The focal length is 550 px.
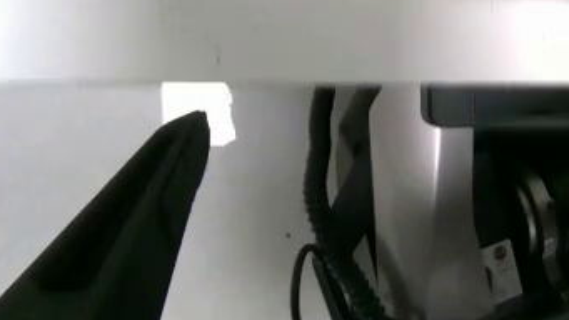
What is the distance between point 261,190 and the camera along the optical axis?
2.187 feet

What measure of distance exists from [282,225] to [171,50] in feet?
1.882

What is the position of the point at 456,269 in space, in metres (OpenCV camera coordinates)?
(0.149, 0.095, 0.456)

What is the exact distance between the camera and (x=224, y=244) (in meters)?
0.665

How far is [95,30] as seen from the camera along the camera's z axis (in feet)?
0.336

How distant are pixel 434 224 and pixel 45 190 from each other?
44.2cm

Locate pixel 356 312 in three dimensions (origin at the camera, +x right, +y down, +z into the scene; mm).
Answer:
(61, 129, 455)

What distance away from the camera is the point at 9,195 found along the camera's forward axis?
25.74 inches

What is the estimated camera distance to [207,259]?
0.668m

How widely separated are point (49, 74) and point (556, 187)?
47.5 centimetres

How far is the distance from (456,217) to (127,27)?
388 mm

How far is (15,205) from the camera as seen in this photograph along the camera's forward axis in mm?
654

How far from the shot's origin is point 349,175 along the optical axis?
50.2cm

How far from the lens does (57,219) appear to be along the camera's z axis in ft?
2.185

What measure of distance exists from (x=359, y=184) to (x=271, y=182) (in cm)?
19.7

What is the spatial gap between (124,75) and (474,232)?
409mm

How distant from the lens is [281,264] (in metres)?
0.681

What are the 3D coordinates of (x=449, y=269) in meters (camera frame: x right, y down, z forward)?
(0.142, 0.094, 0.454)
